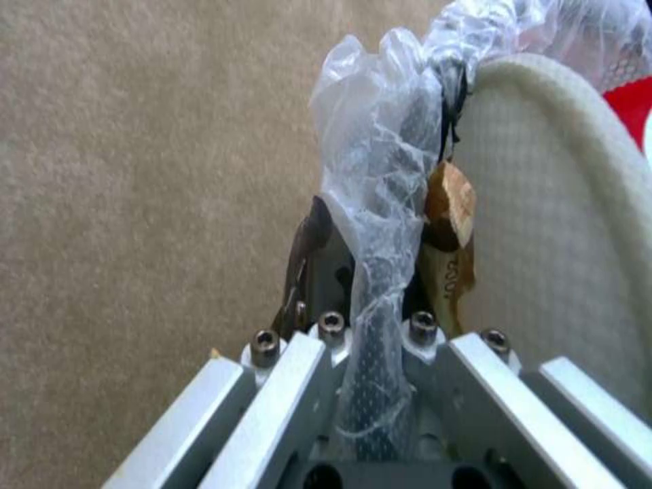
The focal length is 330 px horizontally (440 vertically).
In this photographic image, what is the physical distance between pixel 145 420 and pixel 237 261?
15.9 centimetres

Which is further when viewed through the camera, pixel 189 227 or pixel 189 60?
pixel 189 60

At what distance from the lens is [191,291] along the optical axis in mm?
375

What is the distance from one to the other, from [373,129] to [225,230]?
328 mm

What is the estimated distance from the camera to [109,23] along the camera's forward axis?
1.563 feet

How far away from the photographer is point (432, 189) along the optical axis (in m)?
0.123

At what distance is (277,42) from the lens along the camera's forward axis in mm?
600

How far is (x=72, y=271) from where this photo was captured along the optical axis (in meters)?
0.338

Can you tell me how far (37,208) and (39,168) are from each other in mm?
40

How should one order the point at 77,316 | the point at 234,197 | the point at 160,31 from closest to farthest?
the point at 77,316, the point at 234,197, the point at 160,31

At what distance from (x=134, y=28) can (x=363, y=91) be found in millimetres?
508

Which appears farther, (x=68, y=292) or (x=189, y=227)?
(x=189, y=227)

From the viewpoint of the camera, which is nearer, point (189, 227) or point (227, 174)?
point (189, 227)

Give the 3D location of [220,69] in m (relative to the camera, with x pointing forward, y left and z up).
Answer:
(0.522, 0.166, 0.211)

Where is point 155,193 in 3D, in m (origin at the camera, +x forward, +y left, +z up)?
(0.402, 0.208, 0.049)

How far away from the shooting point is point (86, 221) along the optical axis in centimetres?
36.1

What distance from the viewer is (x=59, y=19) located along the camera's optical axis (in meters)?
0.447

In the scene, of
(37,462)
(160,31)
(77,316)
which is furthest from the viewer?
(160,31)

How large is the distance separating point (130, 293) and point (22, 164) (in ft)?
0.536

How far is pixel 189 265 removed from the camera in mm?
385

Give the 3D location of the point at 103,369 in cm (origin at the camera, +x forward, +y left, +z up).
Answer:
(31.6, 21.4, -8.9)

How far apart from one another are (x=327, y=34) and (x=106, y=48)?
1.284 ft

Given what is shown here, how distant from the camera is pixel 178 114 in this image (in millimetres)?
460
